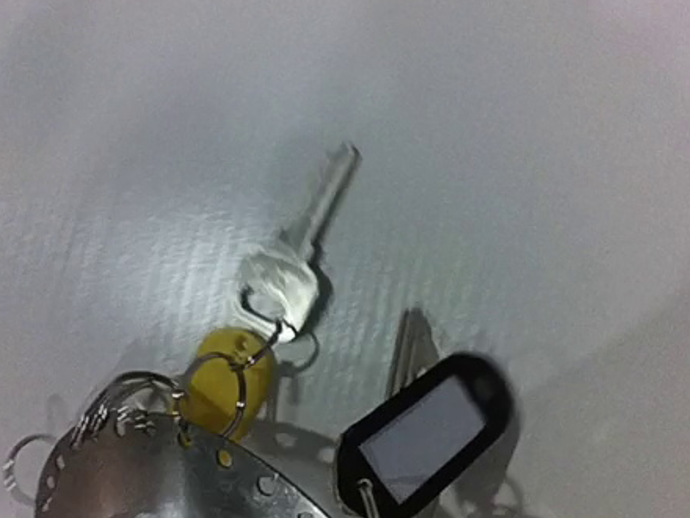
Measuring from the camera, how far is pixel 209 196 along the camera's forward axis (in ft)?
0.462

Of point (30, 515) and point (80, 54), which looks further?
point (80, 54)

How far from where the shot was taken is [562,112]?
4.71 inches

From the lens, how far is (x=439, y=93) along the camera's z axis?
5.05 inches

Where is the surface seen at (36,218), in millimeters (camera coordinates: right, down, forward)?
(-103, -15, 159)

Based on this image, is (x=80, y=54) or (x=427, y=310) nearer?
(x=427, y=310)

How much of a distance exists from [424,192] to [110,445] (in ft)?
0.326

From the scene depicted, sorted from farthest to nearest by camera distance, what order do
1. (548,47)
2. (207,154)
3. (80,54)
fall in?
(80,54), (207,154), (548,47)

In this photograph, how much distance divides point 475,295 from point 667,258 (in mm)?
46

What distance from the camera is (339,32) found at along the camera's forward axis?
139 mm

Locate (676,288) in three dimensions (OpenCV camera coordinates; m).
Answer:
(0.076, 0.006, 0.106)

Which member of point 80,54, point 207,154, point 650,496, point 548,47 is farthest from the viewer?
point 80,54

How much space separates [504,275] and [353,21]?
80mm

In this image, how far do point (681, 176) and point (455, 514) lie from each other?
9.6 cm

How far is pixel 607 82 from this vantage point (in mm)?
118

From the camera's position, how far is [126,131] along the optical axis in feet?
0.503

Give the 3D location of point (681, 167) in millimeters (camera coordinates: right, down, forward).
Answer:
(80, -23, 110)

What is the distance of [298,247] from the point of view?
131mm

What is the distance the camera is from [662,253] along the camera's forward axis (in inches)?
4.27

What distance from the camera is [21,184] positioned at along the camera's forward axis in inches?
6.46

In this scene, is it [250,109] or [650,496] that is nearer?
[650,496]

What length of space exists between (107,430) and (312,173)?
0.083 metres

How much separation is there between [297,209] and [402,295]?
3.4 centimetres
